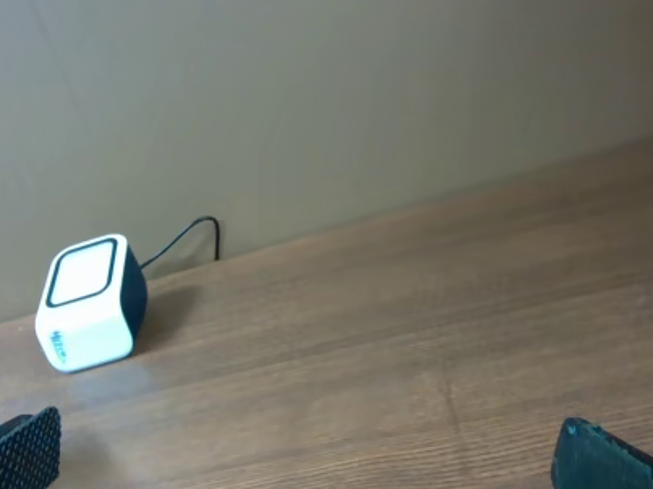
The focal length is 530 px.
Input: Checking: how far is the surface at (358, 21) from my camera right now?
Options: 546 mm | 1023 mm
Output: 546 mm
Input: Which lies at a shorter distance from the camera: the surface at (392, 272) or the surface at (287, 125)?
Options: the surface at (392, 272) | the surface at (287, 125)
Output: the surface at (392, 272)
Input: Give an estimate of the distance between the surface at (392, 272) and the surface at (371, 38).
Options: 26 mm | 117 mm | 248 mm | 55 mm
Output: 248 mm
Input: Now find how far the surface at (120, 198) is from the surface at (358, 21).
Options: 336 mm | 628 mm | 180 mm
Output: 336 mm
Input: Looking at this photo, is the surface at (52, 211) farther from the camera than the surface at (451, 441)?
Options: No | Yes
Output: Yes
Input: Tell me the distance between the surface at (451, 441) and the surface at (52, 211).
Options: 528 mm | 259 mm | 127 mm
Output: 528 mm
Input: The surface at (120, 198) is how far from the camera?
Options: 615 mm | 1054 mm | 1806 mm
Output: 615 mm
